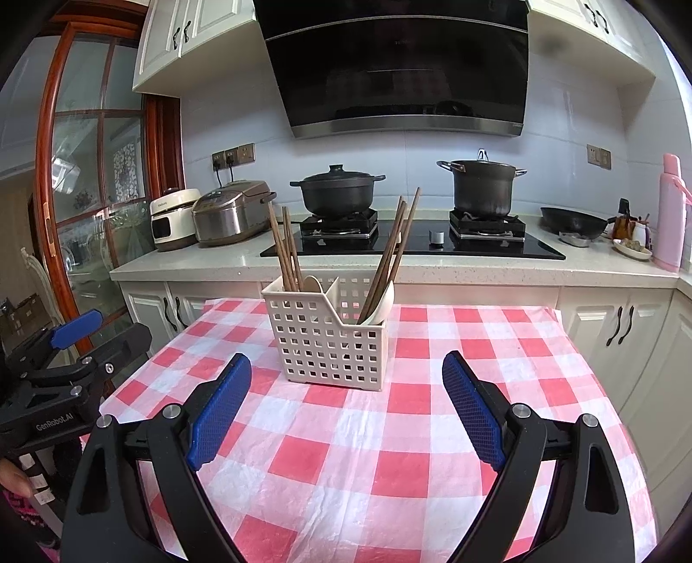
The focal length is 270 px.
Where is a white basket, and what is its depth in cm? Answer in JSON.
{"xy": [323, 347], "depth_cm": 33.0}
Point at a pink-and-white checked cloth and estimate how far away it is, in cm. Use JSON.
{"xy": [318, 474], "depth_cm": 23.0}
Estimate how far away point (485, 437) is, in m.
0.07
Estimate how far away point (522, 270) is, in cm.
47.2
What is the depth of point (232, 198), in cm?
81.7
